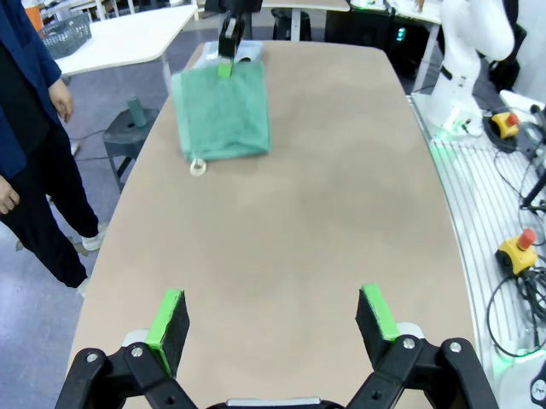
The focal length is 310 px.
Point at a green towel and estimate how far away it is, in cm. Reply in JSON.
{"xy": [221, 113], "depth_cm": 54.1}
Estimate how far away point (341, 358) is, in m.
0.36
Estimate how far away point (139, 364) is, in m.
0.08
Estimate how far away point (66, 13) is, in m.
2.56
